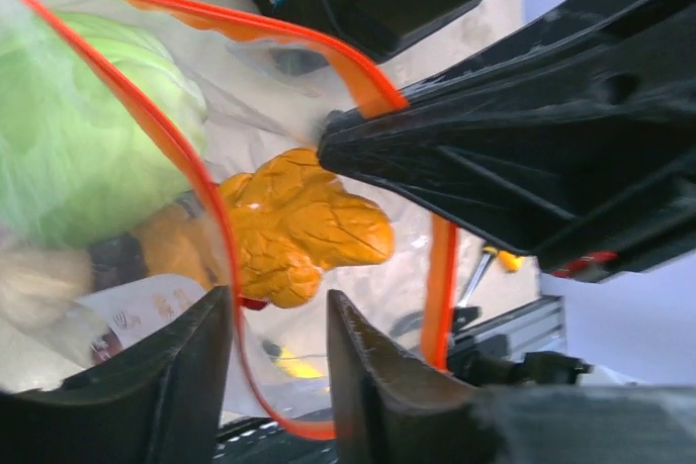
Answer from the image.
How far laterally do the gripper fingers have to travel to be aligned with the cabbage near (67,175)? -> left by 0.077 m
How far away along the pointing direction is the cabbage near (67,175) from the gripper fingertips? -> about 0.036 m
